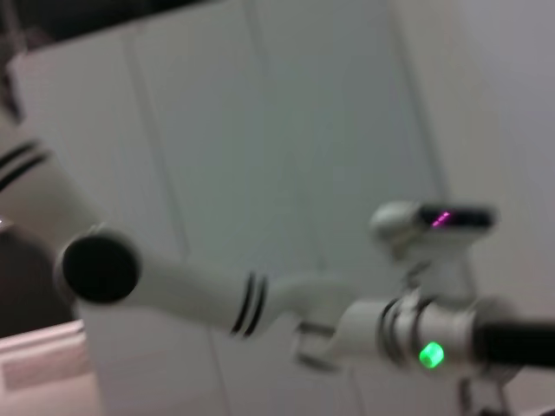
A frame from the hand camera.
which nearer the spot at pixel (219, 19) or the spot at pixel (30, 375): the spot at pixel (219, 19)
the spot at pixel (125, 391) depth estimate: 1.4 meters
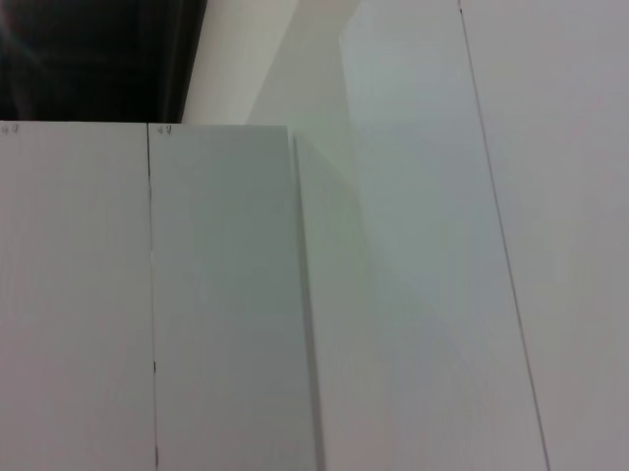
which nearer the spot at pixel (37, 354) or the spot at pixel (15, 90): the spot at pixel (37, 354)
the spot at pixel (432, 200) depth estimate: 0.8 meters
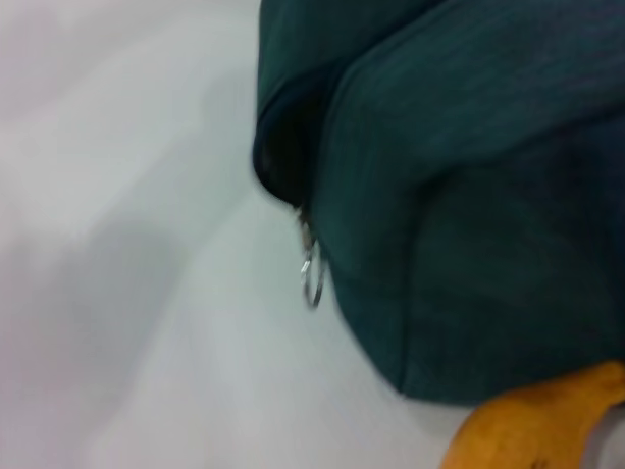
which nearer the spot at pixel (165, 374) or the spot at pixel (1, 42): the spot at pixel (165, 374)
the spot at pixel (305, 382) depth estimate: 0.3 meters
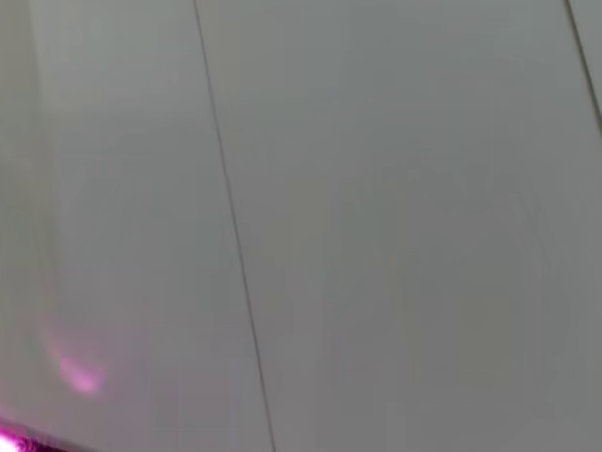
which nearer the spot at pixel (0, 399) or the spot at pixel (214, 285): the spot at pixel (214, 285)
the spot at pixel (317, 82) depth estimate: 0.6 meters
